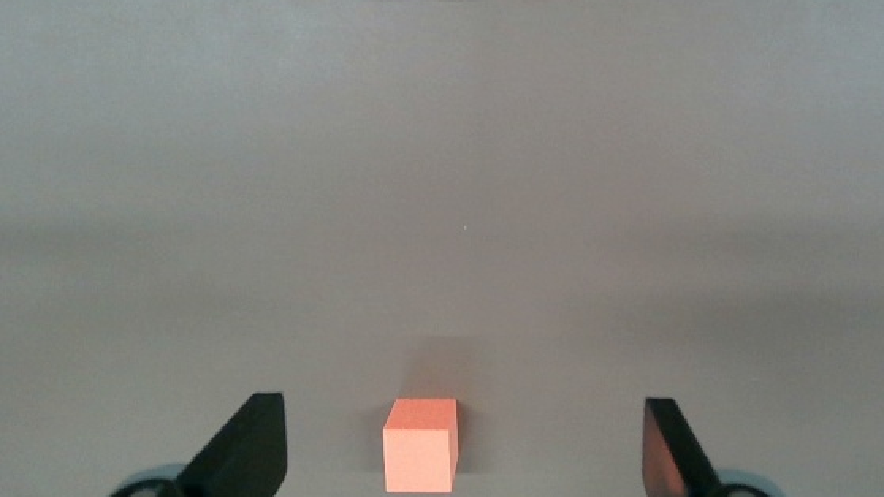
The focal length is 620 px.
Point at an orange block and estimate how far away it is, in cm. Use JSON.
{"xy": [420, 429], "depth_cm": 55.7}
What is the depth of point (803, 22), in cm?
54.5
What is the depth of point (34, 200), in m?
0.581
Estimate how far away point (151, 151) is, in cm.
57.2
